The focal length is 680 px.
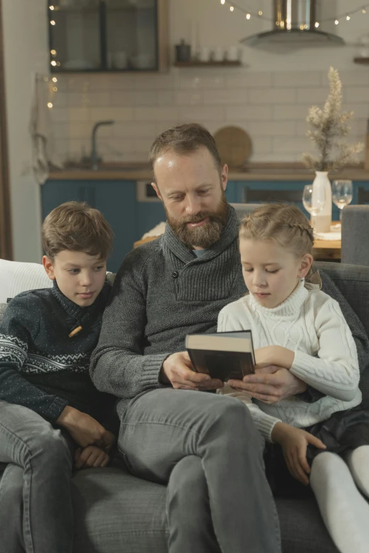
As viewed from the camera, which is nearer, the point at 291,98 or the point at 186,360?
the point at 186,360

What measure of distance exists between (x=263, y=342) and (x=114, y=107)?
4.23 metres

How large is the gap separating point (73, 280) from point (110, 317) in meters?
0.15

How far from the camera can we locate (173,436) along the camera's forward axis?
1510 millimetres

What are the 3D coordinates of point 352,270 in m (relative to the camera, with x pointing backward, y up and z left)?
(-1.94, 0.02, -0.48)

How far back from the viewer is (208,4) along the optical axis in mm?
5279

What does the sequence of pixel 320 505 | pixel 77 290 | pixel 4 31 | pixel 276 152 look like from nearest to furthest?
pixel 320 505 → pixel 77 290 → pixel 4 31 → pixel 276 152

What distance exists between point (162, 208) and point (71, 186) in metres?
0.71

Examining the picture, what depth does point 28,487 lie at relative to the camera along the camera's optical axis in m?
1.49

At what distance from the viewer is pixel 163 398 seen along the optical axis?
159 centimetres

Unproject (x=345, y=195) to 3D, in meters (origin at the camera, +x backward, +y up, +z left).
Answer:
(-3.21, 0.38, -0.76)

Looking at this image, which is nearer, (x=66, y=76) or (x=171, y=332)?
(x=171, y=332)

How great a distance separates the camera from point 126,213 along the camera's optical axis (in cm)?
508

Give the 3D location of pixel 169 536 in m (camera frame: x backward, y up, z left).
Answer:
(-1.40, -0.54, 0.03)

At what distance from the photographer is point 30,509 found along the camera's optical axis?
147 centimetres

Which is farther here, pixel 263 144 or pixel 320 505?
pixel 263 144

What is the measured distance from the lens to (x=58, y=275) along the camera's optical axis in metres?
1.87

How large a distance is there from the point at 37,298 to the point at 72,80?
4022mm

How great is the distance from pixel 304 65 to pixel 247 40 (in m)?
0.49

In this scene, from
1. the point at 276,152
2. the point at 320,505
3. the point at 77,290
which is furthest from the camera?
the point at 276,152

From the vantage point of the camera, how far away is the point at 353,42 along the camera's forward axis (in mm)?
5180

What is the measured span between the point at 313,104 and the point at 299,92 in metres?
0.15

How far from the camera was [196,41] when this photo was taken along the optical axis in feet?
17.6
